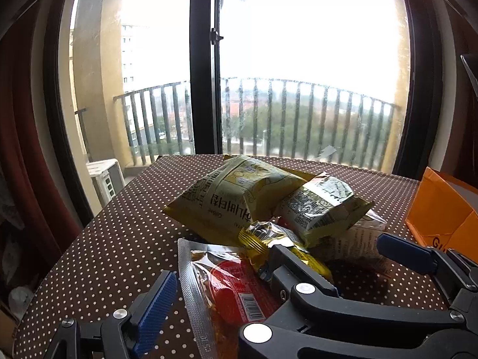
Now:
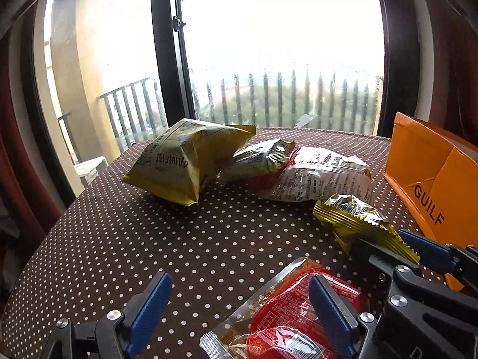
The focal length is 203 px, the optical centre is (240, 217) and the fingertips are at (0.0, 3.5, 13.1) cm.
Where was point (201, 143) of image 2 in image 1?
[262, 191]
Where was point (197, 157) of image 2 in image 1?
[255, 207]
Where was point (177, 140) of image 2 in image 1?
[239, 186]
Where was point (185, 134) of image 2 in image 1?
[247, 179]
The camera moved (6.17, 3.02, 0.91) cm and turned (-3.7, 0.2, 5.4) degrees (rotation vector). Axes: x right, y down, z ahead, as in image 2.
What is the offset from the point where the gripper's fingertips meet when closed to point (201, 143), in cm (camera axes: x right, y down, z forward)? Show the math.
Match in image 1: (262, 191)
Lens distortion: small
Without the rotation = (262, 191) rotated by (3.7, -0.2, -5.4) degrees = (258, 176)
Disparity in x = 258 - 201 = 57 px
Pixels from centre = 258 - 240 = 18 px
Depth = (focal length × move right - pixels from centre × move ahead) / disparity = (203 × 6.17 - 18 × 0.91) / 57 = (1252.51 - 16.38) / 57 = 1236.13 / 57 = 21.7 cm
Right of the camera ≈ -4.5 cm
Down from the camera ≈ -8.5 cm
Offset = (right, down, depth) - fingertips = (-4.5, -8.5, 21.7) - (0.0, 3.5, 13.1) = (-4.5, -12.0, 8.6) cm
Between the fingers? no
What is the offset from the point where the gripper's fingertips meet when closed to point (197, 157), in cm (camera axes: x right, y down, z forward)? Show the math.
Match in image 1: (255, 207)
Lens distortion: small
Without the rotation = (255, 207) rotated by (3.7, -0.2, -5.4) degrees = (253, 192)
Disparity in x = 253 - 197 = 56 px
Pixels from centre = 253 - 240 = 13 px
Depth = (focal length × move right - pixels from centre × move ahead) / disparity = (203 × 6.17 - 13 × 0.91) / 56 = (1252.51 - 11.83) / 56 = 1240.68 / 56 = 22.2 cm
Right of the camera ≈ -5.0 cm
Down from the camera ≈ -6.8 cm
Offset = (right, down, depth) - fingertips = (-5.0, -6.8, 22.2) - (0.0, 3.5, 13.1) = (-5.0, -10.3, 9.1) cm
Between the fingers? no
